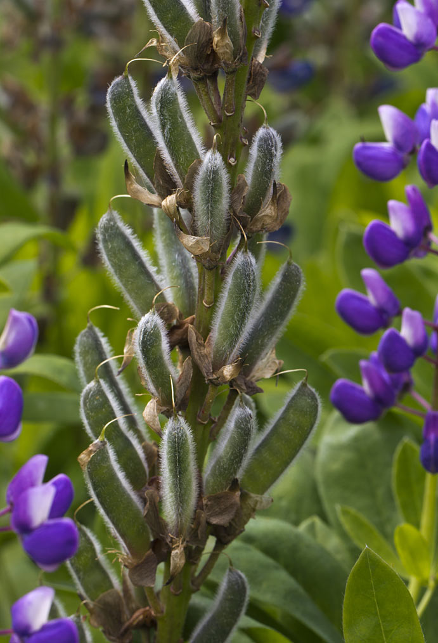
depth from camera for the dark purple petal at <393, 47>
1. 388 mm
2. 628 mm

1.

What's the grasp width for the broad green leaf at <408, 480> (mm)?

11 mm.

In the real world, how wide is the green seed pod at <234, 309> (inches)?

0.3 in.

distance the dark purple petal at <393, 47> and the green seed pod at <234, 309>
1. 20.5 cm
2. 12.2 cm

2.

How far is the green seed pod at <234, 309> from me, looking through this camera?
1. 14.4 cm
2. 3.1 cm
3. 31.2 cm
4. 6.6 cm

3.

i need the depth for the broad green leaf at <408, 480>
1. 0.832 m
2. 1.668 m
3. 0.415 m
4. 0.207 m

3.

